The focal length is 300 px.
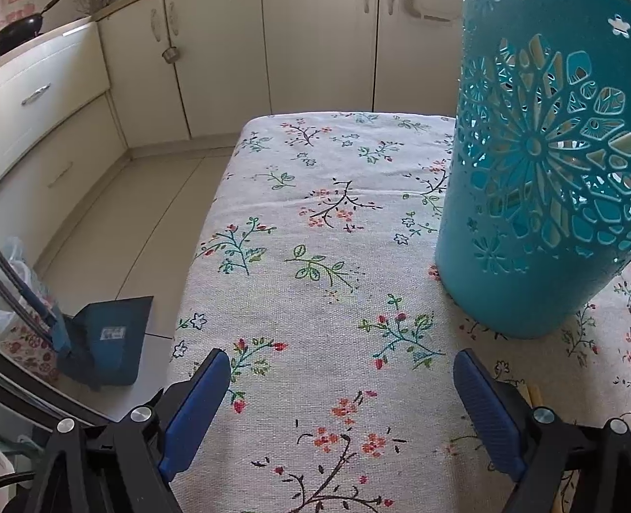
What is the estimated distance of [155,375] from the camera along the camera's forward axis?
553 millimetres

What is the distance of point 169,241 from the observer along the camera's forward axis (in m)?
0.836

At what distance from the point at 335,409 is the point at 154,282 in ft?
2.492

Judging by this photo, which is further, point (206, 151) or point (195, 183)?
point (206, 151)

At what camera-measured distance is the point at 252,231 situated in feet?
0.621

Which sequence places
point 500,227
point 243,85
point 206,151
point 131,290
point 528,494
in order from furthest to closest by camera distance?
point 206,151 → point 243,85 → point 131,290 → point 500,227 → point 528,494

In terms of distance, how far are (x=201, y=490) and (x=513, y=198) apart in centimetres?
16.7

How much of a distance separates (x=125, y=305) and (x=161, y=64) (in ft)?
2.905

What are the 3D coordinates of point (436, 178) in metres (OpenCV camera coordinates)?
(0.098, -0.065, 0.227)

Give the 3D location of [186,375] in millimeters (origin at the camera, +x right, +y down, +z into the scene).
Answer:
(-63, 55, 126)

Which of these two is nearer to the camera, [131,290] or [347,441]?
[347,441]

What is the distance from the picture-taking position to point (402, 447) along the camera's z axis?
0.336ft

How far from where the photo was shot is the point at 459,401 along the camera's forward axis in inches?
4.45

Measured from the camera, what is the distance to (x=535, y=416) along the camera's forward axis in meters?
0.058

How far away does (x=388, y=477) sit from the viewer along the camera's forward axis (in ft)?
0.307

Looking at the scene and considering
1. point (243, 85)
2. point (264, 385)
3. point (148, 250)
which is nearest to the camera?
point (264, 385)

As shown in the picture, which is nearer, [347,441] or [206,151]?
[347,441]

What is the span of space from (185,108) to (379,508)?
129.4cm

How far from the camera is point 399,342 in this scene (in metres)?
0.137

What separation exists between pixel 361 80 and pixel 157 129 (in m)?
0.867

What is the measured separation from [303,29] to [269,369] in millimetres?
1024

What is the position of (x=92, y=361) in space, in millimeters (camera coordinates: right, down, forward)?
(-529, 235, 530)

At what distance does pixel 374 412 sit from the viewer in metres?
0.114
